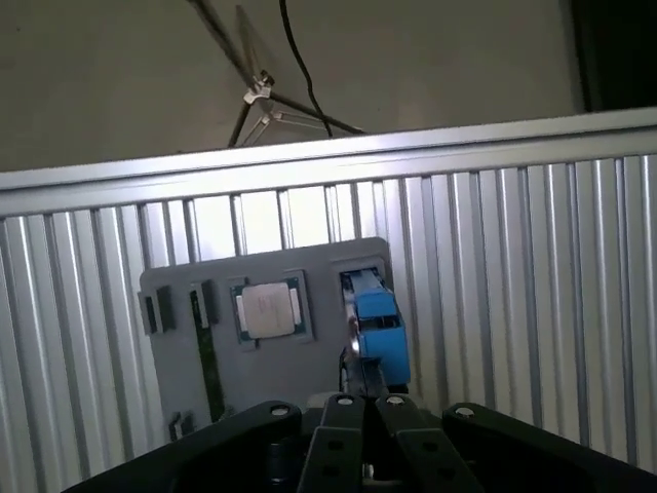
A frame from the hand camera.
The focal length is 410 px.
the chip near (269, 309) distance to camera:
12.5 inches
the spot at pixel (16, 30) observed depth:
44.3 inches
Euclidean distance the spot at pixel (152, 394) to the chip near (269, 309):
5.2 inches
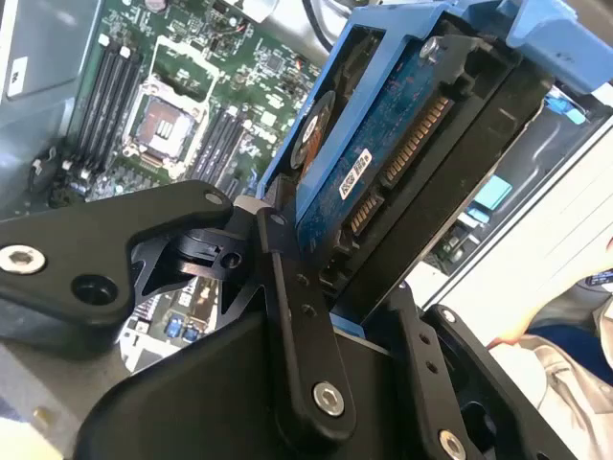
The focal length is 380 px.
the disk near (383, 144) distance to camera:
4.1 inches
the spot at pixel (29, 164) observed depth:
15.3 inches
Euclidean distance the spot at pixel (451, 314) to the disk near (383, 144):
2.4 inches
